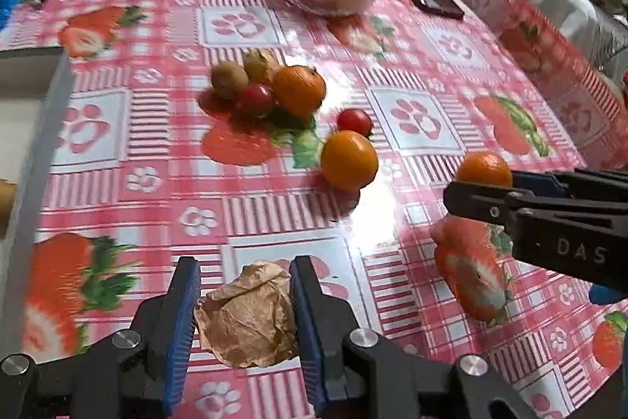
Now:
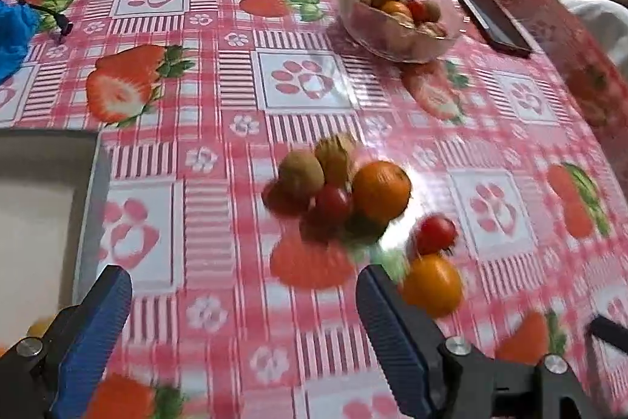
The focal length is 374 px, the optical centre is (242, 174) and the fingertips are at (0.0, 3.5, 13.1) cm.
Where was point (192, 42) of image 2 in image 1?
[147, 3]
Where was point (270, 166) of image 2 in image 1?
[206, 80]
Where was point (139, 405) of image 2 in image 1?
[78, 257]
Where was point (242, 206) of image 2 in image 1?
[179, 106]
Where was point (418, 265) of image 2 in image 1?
[331, 136]
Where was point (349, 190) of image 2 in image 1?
[269, 88]
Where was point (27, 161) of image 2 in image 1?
[3, 86]
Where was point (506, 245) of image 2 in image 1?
[430, 145]
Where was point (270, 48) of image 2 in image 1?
[213, 6]
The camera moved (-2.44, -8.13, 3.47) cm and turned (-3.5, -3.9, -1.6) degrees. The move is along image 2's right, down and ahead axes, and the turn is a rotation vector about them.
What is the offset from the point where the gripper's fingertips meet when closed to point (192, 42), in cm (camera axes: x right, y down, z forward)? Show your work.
In image 1: (147, 3)
Lens distortion: too large to triangulate
Depth by eye ~ 29.0 cm
Right of the camera ~ -4.1 cm
Down from the camera ~ -10.8 cm
From the fingertips = (right, down, depth) - fingertips = (-4.1, -10.8, 29.0) - (0.0, 3.5, 13.1) = (-4.1, -14.3, 15.9) cm
Is that point where the fingertips would close? no
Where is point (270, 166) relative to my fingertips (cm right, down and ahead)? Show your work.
In image 1: (206, 80)
Lens distortion: small
Corrected for the turn = (206, 80) rotated by (3.5, 3.9, 1.6) degrees = (234, 55)
Parallax in y = 55 - 166 = -111 px
Pixels from centre = 55 - 174 = -119 px
Depth = (focal length * move down - pixels from centre * move ahead) / parallax = (374 * (-8.13) - (-119) * 3.47) / (-111) = (-3040.62 - (-412.93)) / (-111) = -2627.69 / (-111) = 23.7 cm
Right of the camera = (x - centre x) * depth / focal length = (270 - 242) * 23.7 / 374 = 1.8 cm
Down from the camera = (y - centre y) * depth / focal length = (166 - 174) * 23.7 / 374 = -0.5 cm
From the fingertips = (right, down, depth) - fingertips = (1.8, -0.5, 23.7) - (0.0, 3.5, 13.1) = (1.8, -4.0, 10.6) cm
Is that point where the fingertips would close? no
